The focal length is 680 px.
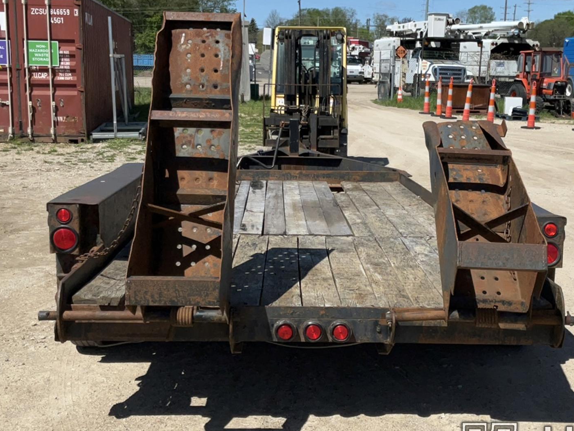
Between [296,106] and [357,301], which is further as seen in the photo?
[296,106]

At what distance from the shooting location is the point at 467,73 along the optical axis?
102ft

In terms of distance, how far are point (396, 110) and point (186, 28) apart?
929 inches

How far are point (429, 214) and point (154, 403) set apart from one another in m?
2.60

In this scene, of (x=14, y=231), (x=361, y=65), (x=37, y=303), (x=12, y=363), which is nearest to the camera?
(x=12, y=363)

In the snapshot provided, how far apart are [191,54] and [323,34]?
8.95 metres

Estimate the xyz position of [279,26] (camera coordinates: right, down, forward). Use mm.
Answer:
(-127, -3444, 12371)

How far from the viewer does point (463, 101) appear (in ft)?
76.1

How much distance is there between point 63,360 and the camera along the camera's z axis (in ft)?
14.2

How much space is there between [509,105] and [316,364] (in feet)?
67.2

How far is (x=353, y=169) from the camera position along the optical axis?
840 cm

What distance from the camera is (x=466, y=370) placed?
4.23 metres

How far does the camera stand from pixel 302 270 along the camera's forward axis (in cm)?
384

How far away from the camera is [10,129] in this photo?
14788 millimetres

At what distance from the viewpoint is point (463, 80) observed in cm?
2848

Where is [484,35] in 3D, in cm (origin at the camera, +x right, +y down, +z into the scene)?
(940, -855, 3168)

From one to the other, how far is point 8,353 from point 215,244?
1674 mm

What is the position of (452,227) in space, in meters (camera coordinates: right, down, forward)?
(0.78, 0.05, 3.14)

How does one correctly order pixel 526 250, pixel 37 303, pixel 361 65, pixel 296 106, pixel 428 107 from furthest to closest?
pixel 361 65 > pixel 428 107 > pixel 296 106 > pixel 37 303 > pixel 526 250

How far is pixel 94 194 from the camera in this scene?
4025 mm

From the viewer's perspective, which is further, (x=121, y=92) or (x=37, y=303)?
(x=121, y=92)

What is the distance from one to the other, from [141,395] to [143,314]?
2.93 feet

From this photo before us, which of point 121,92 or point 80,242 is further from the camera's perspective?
point 121,92
